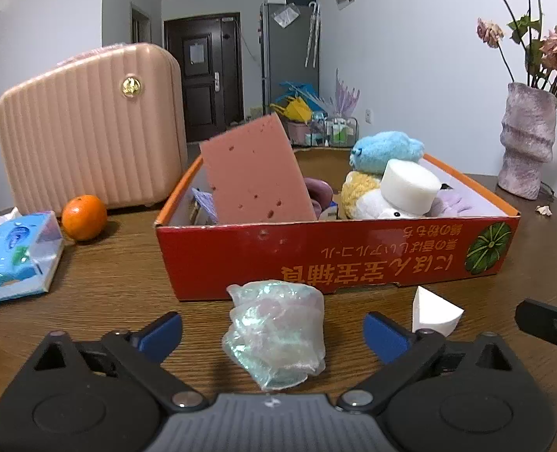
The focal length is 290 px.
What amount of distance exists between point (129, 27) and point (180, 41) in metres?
1.53

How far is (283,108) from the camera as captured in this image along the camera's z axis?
2.57 metres

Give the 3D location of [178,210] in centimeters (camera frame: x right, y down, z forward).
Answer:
(-8.5, -1.4, 23.8)

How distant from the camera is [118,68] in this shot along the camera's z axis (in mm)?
290

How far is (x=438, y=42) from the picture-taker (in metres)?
0.91

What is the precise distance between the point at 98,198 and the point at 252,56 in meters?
4.51

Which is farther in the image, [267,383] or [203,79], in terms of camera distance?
[203,79]

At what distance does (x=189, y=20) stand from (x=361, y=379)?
4.95m

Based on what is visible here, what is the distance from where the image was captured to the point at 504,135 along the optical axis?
462mm

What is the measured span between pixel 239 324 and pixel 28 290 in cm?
24.5

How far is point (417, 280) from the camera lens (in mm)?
234

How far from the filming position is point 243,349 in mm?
146

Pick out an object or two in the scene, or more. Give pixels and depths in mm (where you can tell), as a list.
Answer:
- pink sponge [256,173]: 215 mm
- white wedge sponge [433,311]: 183 mm
- blue plush [385,149]: 287 mm
- blue tissue pack [6,255]
- pink suitcase [88,130]: 317 mm
- red cardboard box [334,255]: 210 mm

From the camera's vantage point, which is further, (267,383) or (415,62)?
(415,62)

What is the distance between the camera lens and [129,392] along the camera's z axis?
0.05m

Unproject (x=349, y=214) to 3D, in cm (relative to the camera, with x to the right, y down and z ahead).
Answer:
(8.2, -1.4, 32.8)

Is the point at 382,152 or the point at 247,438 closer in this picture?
the point at 247,438

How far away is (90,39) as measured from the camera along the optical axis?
5.725 ft
